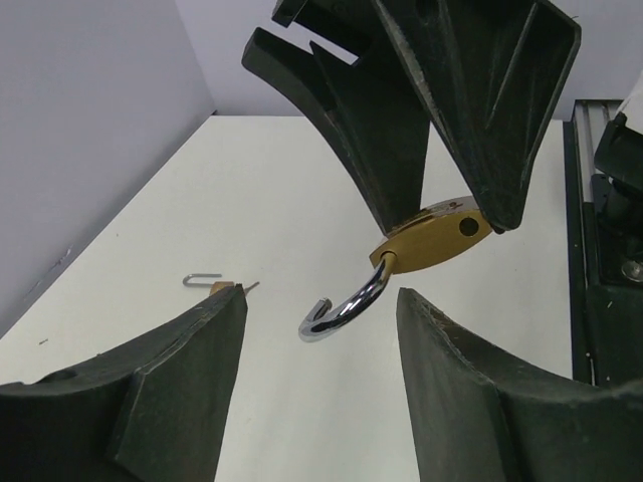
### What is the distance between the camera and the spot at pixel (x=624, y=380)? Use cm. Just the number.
40.0

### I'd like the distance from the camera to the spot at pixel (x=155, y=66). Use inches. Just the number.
32.1

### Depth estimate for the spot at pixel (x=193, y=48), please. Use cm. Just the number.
90.3

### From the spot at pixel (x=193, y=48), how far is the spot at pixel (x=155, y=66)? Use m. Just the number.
0.122

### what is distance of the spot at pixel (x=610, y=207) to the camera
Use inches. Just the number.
19.7

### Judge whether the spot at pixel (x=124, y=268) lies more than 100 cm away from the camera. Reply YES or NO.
NO.

